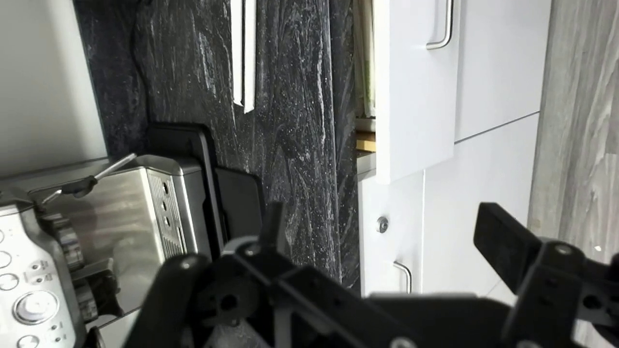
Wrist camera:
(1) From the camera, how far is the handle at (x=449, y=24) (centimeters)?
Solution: Close to 40.6cm.
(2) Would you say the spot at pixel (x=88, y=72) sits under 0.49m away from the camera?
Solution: no
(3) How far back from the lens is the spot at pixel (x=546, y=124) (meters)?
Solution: Roughly 1.018m.
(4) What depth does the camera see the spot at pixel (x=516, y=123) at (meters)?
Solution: Close to 0.824m.
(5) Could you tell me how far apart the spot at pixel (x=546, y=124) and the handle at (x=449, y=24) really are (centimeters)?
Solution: Just about 79.9cm.
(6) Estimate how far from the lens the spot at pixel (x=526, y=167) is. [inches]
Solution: About 36.9in.
